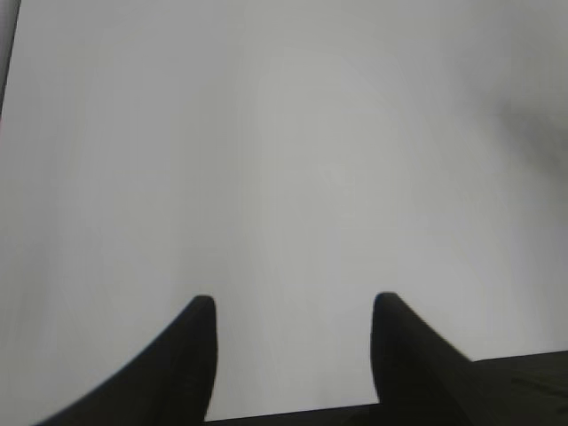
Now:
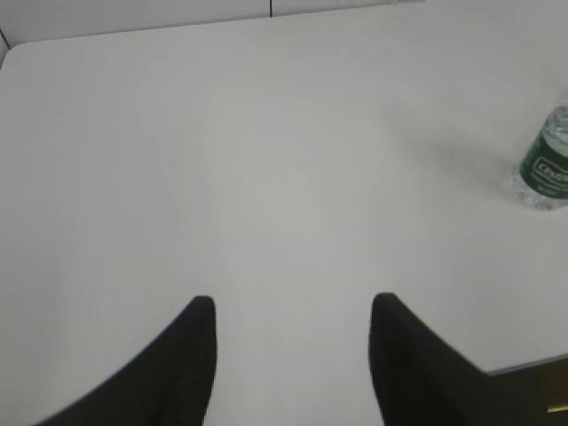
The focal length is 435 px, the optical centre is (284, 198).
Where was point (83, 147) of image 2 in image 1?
[127, 85]
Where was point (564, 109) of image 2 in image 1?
out of view
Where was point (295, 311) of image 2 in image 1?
[329, 286]
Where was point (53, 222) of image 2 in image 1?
[103, 169]
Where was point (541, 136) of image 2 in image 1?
out of view
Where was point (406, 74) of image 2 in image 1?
[481, 15]
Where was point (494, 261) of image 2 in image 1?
[532, 255]
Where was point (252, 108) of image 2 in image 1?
[303, 49]
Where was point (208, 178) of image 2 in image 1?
[252, 134]
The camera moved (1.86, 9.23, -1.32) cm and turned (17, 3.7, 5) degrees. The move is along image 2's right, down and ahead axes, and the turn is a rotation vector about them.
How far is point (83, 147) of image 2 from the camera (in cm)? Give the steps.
In image 1: (127, 85)
Lens distortion: small
With the camera's turn undone = (127, 85) rotated by (-17, -3.7, -5) degrees = (95, 230)
Parallax in y = 230 - 147 = 83 px
Pixels from centre = 230 - 198 = 32 px
Depth = (focal length * move down - pixels from centre * move ahead) / parallax = (435 * 9.23 - 32 * (-1.32)) / 83 = (4015.05 - (-42.24)) / 83 = 4057.29 / 83 = 48.9 cm
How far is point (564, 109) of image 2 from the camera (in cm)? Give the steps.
In image 1: out of view, so can't triangulate
Estimated depth ~ 38.2 cm
